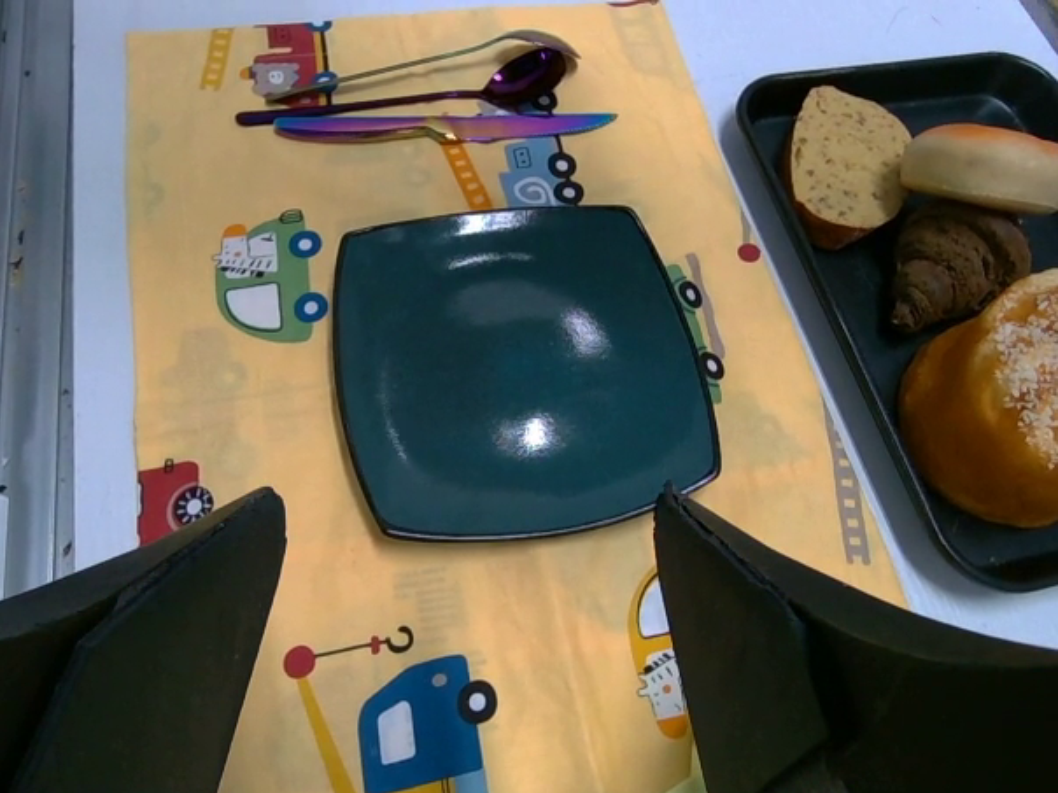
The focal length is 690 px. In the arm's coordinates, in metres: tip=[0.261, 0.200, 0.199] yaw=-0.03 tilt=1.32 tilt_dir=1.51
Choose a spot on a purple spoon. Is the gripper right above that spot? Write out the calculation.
Purple spoon: at (526, 76)
Where the gripper would land: (438, 630)
Gap right in the image ~ 0.040 m
Gap up in the image ~ 0.341 m
Image right, in the arm's axes = (cos(yaw), sin(yaw)) = (cos(-0.03), sin(-0.03)) = (1.000, -0.030)
Image up, in the arm's axes = (-sin(yaw), cos(yaw)) = (0.030, 1.000)
Move = gap right * image right + gap up * image up = 0.040 * (1.000, -0.030) + 0.341 * (0.030, 1.000) = (0.050, 0.340) m
New position = tip + move = (0.261, 0.200) + (0.050, 0.340) = (0.311, 0.540) m
Distance to move = sqrt(0.050**2 + 0.340**2) = 0.344 m
Lined up (within 0.02 m)? 0.344 >= 0.02, so no
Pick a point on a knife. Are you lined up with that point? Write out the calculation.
Knife: at (445, 128)
Where the gripper would land: (438, 630)
Gap right in the image ~ -0.009 m
Gap up in the image ~ 0.306 m
Image right, in the arm's axes = (cos(yaw), sin(yaw)) = (cos(-0.03), sin(-0.03)) = (1.000, -0.030)
Image up, in the arm's axes = (-sin(yaw), cos(yaw)) = (0.030, 1.000)
Move = gap right * image right + gap up * image up = -0.009 * (1.000, -0.030) + 0.306 * (0.030, 1.000) = (0.000, 0.306) m
New position = tip + move = (0.261, 0.200) + (0.000, 0.306) = (0.261, 0.506) m
Distance to move = sqrt(0.000**2 + 0.306**2) = 0.306 m
Lined up (within 0.02 m)? 0.306 >= 0.02, so no
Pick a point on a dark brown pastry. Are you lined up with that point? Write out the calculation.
Dark brown pastry: at (953, 265)
Where the gripper would land: (438, 630)
Gap right in the image ~ 0.278 m
Gap up in the image ~ 0.197 m
Image right, in the arm's axes = (cos(yaw), sin(yaw)) = (cos(-0.03), sin(-0.03)) = (1.000, -0.030)
Image up, in the arm's axes = (-sin(yaw), cos(yaw)) = (0.030, 1.000)
Move = gap right * image right + gap up * image up = 0.278 * (1.000, -0.030) + 0.197 * (0.030, 1.000) = (0.284, 0.189) m
New position = tip + move = (0.261, 0.200) + (0.284, 0.189) = (0.545, 0.389) m
Distance to move = sqrt(0.284**2 + 0.189**2) = 0.341 m
Lined up (within 0.02 m)? 0.341 >= 0.02, so no
